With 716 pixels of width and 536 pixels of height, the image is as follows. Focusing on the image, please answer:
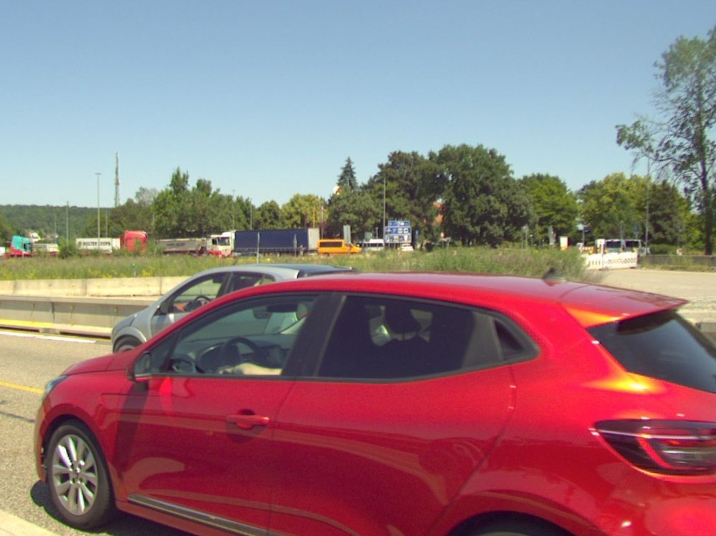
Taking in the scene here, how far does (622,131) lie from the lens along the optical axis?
209 ft

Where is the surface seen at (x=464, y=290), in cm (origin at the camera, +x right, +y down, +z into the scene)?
(38, 8, 266)

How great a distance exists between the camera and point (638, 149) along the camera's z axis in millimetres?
62459

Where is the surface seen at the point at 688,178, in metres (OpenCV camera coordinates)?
(24.77, -6.68, 56.84)

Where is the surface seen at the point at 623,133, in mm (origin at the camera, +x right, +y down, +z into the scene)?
(22367, -11319, 63326)

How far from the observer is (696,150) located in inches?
2319

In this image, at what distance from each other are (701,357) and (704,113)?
58718 millimetres

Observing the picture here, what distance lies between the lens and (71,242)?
73901 mm

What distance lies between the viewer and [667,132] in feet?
198

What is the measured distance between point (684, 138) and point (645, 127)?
358cm

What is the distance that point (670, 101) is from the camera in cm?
5627

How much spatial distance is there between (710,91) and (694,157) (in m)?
4.92

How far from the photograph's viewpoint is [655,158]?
6242cm

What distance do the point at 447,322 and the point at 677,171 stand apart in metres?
59.4

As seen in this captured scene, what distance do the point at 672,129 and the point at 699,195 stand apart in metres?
7.35

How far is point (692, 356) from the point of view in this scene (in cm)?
224

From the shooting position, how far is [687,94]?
185 feet
